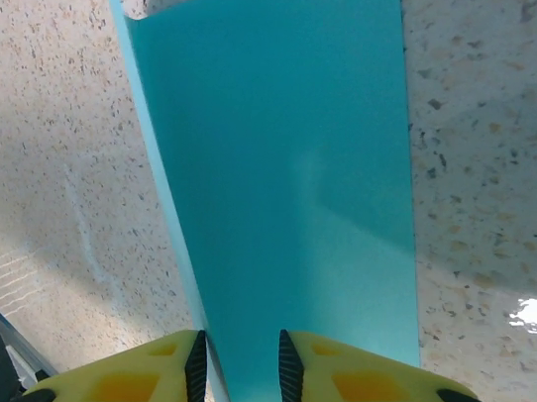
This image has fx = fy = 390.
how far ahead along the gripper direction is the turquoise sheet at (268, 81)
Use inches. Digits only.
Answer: 2.1
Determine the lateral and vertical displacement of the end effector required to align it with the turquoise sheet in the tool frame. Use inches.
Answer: 0.3 right / 2.1 up
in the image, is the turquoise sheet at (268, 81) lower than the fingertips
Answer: no
